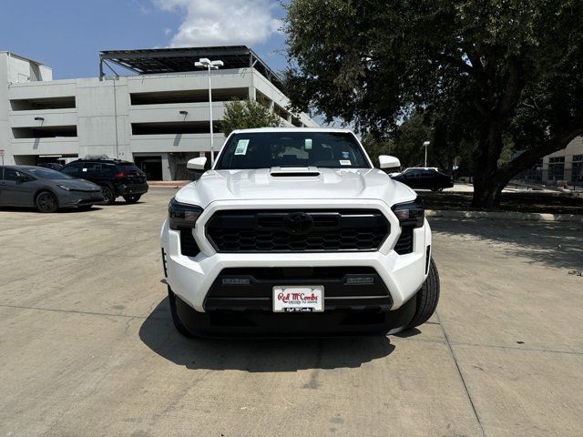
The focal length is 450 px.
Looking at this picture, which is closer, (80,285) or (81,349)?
(81,349)

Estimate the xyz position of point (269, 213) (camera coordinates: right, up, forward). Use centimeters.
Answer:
(-15, 3, 304)

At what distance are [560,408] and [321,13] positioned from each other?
33.1 feet

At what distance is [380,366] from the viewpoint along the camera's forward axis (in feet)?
11.1

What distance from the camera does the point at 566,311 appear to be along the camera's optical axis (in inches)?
184

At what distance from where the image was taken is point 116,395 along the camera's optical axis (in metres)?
2.96

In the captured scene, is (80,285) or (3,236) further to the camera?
(3,236)

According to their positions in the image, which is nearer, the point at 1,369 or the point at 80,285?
the point at 1,369

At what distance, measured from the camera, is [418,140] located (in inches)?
2105

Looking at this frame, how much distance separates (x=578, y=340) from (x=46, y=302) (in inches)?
207

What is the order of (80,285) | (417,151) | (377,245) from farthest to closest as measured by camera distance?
(417,151) → (80,285) → (377,245)

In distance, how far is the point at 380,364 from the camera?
3.42 metres

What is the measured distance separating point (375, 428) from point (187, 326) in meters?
1.50

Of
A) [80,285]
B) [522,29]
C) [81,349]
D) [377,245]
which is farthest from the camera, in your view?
[522,29]

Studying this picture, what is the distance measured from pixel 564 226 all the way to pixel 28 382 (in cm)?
1233

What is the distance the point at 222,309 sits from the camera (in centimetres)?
303

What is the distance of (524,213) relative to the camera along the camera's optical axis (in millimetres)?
12898

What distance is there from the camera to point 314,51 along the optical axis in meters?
12.5

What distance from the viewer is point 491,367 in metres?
3.37

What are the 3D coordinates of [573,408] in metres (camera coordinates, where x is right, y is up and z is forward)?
(1.78, -1.20, 2.83)

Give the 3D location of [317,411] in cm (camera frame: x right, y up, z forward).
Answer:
(16, -120, 276)

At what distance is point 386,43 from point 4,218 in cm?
1053

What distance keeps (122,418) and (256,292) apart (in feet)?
3.59
